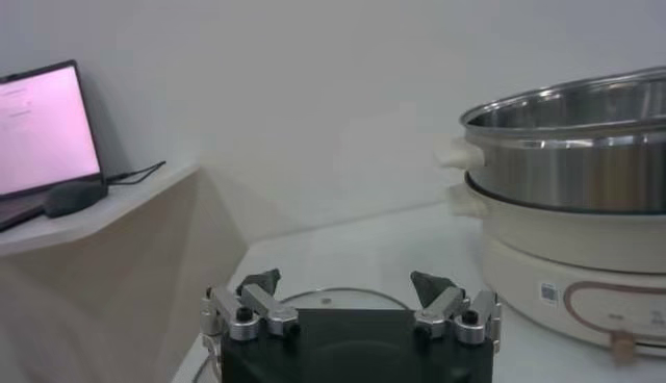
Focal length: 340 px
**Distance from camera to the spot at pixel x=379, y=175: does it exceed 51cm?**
Yes

